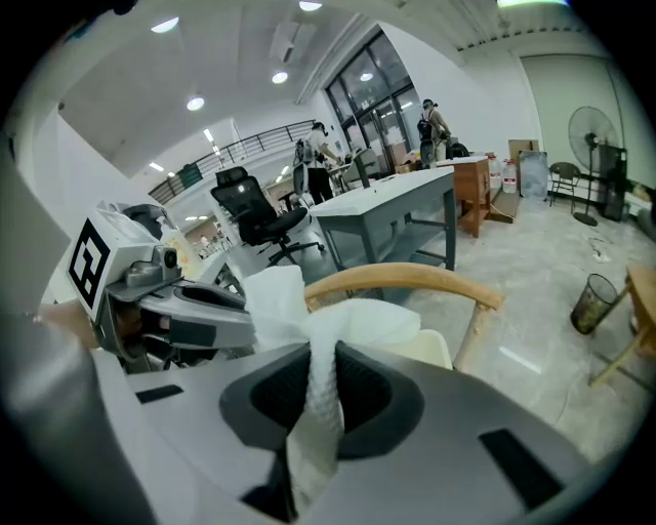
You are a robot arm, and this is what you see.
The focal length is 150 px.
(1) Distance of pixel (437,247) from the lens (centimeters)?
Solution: roughly 122.6 cm
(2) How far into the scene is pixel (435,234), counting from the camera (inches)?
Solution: roughly 31.2 in
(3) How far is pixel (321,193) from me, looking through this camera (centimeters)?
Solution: roughly 215.2 cm
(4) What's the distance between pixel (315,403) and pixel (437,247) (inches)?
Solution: roughly 60.7 in
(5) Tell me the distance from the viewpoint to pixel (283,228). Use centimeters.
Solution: roughly 116.3 cm
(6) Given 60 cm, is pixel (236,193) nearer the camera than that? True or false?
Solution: false
